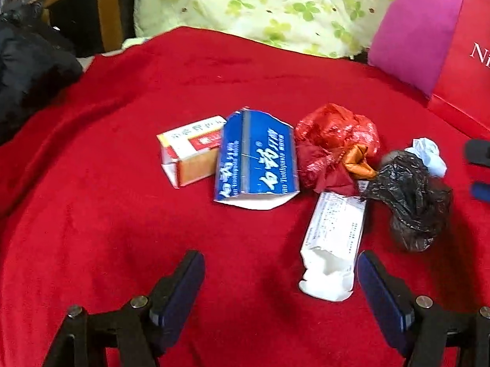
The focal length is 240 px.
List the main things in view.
Crumpled boxes, plastic bags, a pale blue wad, cushion, cloth, gripper fingers
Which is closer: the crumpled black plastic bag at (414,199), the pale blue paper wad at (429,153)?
crumpled black plastic bag
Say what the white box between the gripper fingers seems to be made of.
Thin cardboard
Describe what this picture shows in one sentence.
Two black gripper fingers reach over a red cloth scattered with worn cardboard boxes and crumpled plastic bags, with a magenta cushion and a leaf-patterned fabric behind.
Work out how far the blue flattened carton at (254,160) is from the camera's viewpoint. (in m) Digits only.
0.209
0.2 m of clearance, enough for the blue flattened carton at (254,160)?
Yes
